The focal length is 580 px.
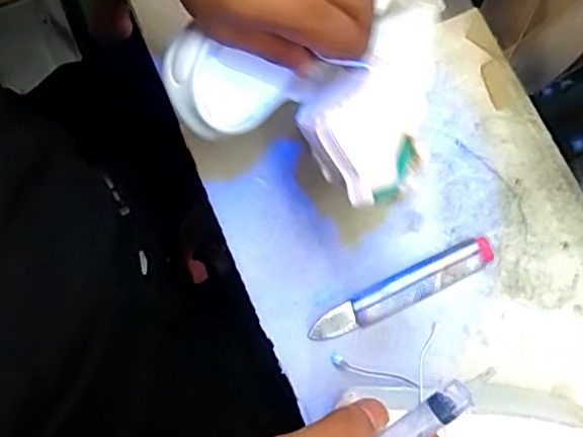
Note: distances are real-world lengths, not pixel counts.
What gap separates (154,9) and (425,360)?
41.1cm

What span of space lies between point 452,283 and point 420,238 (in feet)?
0.154

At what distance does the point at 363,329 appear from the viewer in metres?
0.482

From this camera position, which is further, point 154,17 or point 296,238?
point 154,17

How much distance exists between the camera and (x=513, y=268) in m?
0.492

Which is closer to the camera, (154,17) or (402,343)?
(402,343)

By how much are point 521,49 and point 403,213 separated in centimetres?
17.8

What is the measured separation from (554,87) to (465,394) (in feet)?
1.314

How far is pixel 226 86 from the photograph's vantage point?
0.389 metres

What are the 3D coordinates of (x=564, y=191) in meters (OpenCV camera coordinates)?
(0.238, -0.023, 0.509)

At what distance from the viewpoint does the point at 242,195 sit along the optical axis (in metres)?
0.511

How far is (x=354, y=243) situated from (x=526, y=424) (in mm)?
190

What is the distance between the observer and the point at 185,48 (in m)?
0.369

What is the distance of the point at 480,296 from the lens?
1.603 ft

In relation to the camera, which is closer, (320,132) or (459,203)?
(320,132)

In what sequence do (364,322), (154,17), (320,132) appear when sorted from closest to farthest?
(320,132) → (364,322) → (154,17)

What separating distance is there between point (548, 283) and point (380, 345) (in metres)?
0.152

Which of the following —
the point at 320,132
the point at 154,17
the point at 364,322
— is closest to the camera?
the point at 320,132

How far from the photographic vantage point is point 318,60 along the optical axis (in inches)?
15.13

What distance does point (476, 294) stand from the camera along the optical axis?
1.602 ft

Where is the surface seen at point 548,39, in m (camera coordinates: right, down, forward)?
(0.209, -0.145, 0.475)

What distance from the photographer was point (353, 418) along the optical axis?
0.993 feet

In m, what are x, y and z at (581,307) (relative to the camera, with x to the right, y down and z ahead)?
(0.241, 0.074, 0.486)
